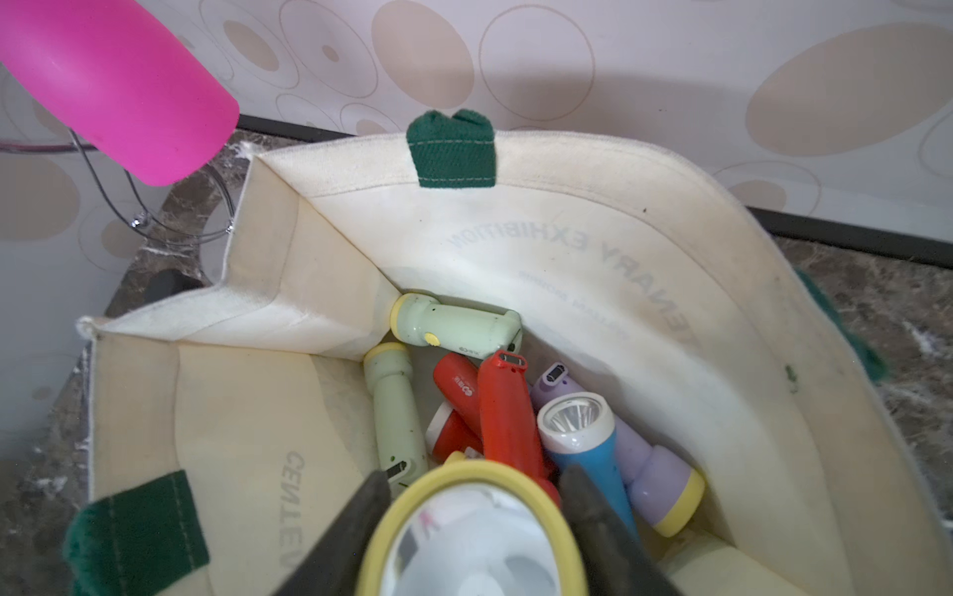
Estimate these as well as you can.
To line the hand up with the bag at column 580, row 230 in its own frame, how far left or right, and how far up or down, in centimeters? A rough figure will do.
5 cm to the right / 4 cm up
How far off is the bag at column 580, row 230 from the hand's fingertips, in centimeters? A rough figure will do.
about 12 cm
